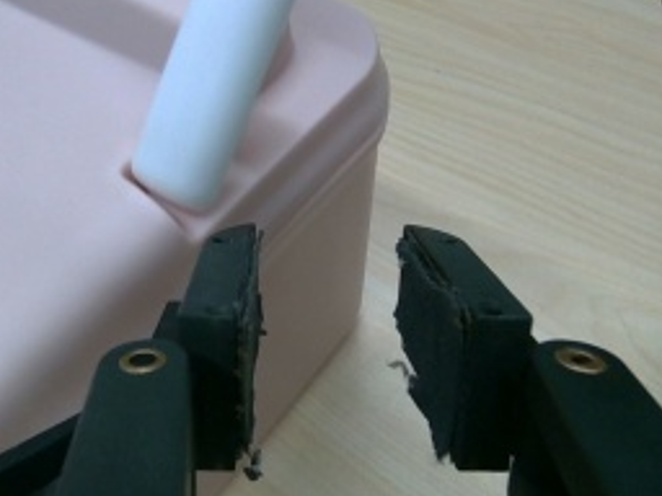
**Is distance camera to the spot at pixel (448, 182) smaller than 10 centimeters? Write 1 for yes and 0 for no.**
0

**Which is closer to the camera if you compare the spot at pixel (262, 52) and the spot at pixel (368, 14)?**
the spot at pixel (262, 52)

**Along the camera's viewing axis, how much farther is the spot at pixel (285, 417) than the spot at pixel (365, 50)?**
9.3 centimeters

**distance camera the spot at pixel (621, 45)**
37.1 centimeters

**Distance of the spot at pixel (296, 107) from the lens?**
13.4 centimeters

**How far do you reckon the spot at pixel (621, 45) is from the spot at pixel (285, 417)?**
31.6 centimeters

